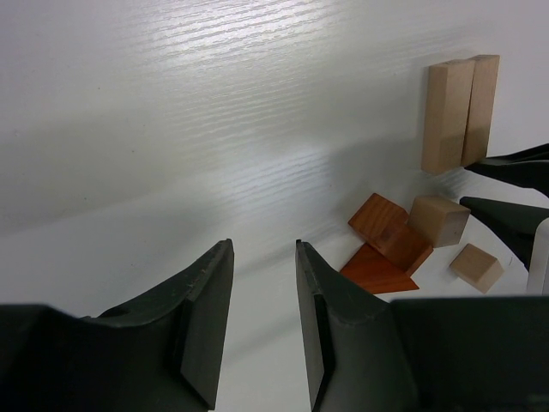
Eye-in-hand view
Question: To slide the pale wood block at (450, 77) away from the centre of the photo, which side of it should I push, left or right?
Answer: Left.

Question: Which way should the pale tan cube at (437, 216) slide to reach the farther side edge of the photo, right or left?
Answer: Left.

